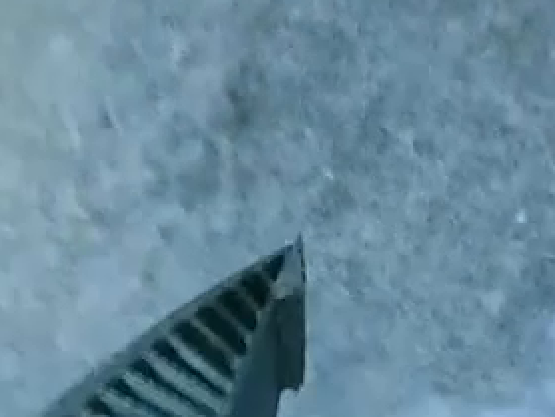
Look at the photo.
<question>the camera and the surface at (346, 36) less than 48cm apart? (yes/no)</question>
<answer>yes</answer>
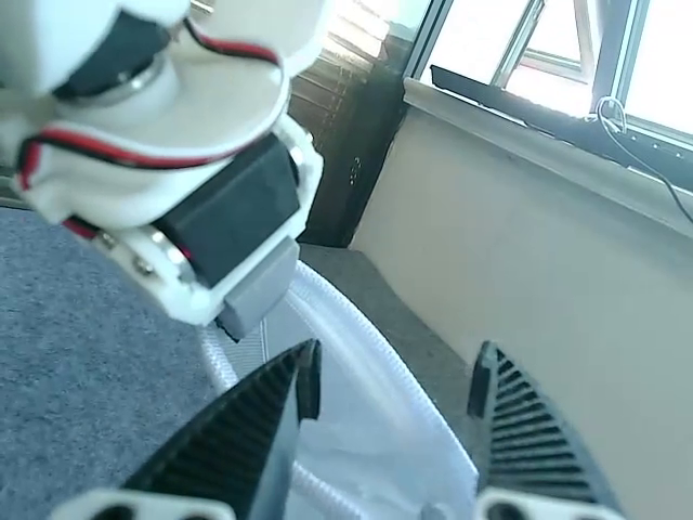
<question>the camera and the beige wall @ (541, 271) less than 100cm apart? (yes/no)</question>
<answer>yes</answer>
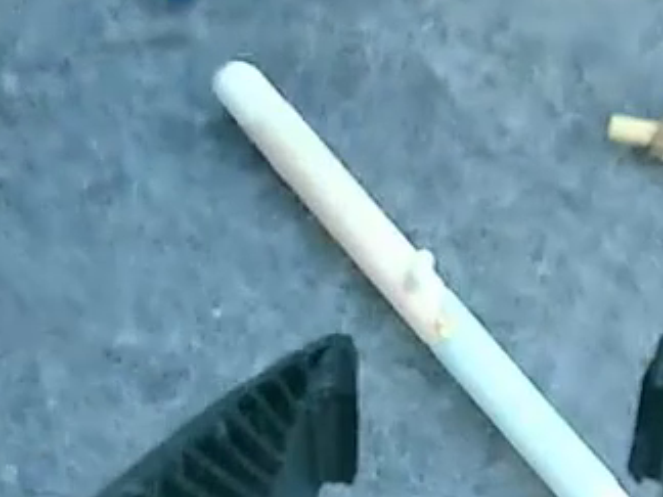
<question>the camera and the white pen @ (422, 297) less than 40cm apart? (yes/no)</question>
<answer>yes</answer>
